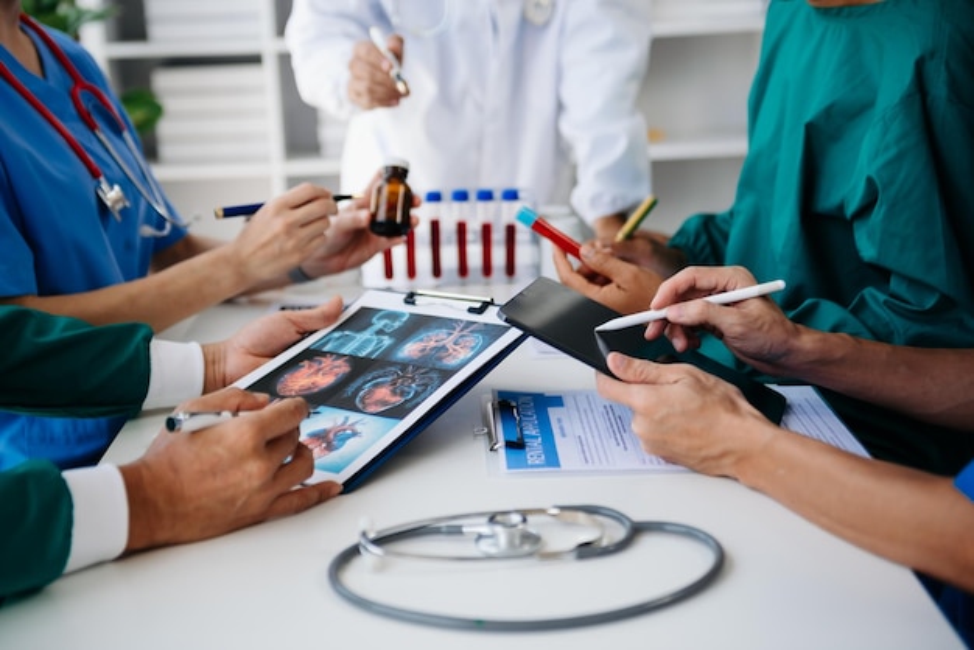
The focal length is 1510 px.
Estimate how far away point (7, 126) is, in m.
1.448
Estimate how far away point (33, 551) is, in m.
1.041
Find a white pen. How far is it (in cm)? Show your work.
Location: (711, 299)
Endpoints: (596, 328), (783, 283)
Size in pixels = √((783 − 596)² + (328 − 283)²) = 192 px
Actual size ≈ 16.2 cm
Depth = focal length × actual size ÷ size in pixels = 1510 × 16.2 ÷ 192 = 127.4 cm
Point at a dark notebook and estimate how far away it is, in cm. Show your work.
Location: (592, 349)
Endpoints: (508, 302), (784, 401)
Size in pixels = √((784 − 508)² + (401 − 302)²) = 293 px
Actual size ≈ 25.1 cm
Depth = focal length × actual size ÷ size in pixels = 1510 × 25.1 ÷ 293 = 129.4 cm
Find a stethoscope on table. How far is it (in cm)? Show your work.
Location: (522, 546)
Endpoints: (329, 568), (721, 552)
Size in pixels = √((721 − 329)² + (568 − 552)²) = 392 px
Actual size ≈ 28.1 cm
Depth = focal length × actual size ÷ size in pixels = 1510 × 28.1 ÷ 392 = 108.2 cm
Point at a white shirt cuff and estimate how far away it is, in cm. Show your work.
Location: (97, 515)
Endpoints: (94, 563), (100, 465)
Size in pixels = √((100 − 94)² + (563 − 465)²) = 98 px
Actual size ≈ 7.0 cm
Depth = focal length × actual size ÷ size in pixels = 1510 × 7.0 ÷ 98 = 107.9 cm
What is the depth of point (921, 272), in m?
1.370
